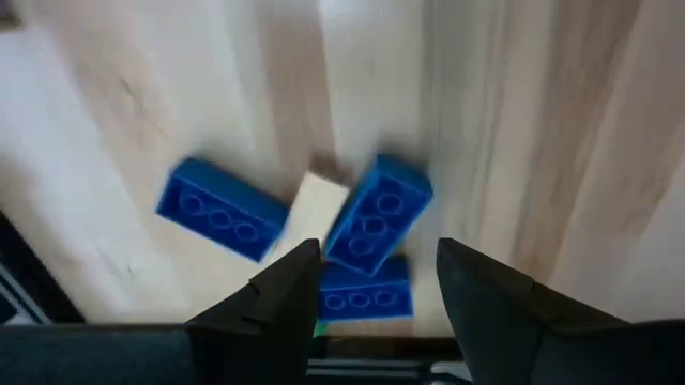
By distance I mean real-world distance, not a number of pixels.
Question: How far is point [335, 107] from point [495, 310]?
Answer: approx. 13.0cm

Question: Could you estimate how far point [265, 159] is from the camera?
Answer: approx. 19.5cm

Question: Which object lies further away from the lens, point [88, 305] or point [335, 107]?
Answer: point [88, 305]

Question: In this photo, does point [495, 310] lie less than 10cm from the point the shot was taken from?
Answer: yep

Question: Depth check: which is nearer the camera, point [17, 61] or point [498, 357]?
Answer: point [498, 357]

